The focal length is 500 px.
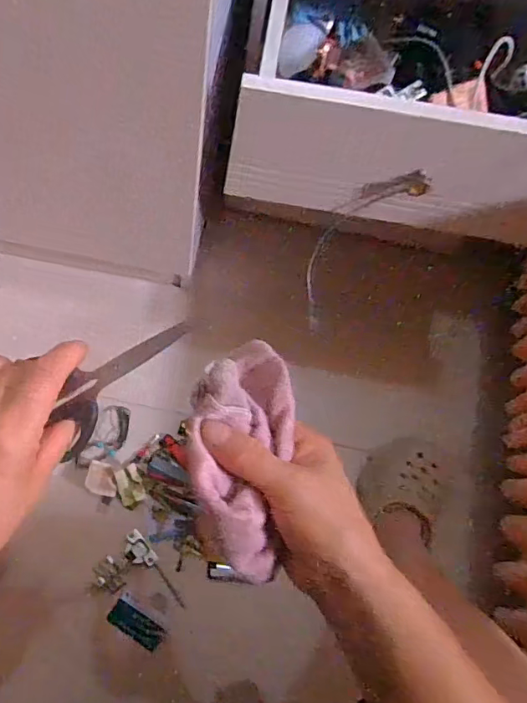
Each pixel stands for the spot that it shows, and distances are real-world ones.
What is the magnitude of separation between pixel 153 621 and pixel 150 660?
2.15 inches

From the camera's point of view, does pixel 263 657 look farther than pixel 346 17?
No

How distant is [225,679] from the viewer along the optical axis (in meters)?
0.625

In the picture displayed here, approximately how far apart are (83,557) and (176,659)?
20.5cm

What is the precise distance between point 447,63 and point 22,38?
0.676 m

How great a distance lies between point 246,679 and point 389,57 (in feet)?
2.602

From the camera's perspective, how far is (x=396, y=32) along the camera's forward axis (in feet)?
2.363

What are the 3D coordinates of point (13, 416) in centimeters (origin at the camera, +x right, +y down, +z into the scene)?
(-12.7, 3.5, 23.2)

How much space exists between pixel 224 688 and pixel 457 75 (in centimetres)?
80.8

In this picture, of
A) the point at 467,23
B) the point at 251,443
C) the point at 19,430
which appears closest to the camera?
the point at 19,430

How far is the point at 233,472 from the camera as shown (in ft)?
0.888

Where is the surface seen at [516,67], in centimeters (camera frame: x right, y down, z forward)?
(27.0, -30.2, 70.4)

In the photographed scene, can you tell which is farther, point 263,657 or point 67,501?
point 67,501

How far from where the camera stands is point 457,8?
71.2 cm

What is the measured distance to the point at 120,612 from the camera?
67.3cm

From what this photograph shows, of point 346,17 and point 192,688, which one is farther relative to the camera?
point 346,17

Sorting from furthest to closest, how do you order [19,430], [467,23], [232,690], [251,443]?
1. [467,23]
2. [232,690]
3. [251,443]
4. [19,430]

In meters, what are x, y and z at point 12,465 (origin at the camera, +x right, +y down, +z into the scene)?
(-0.129, 0.060, 0.231)

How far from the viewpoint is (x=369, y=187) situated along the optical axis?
67.3 cm

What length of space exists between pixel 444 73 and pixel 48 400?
0.622m

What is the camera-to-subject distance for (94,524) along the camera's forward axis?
2.343 ft

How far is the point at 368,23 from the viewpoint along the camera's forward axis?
0.720 metres

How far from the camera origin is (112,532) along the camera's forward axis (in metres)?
0.713
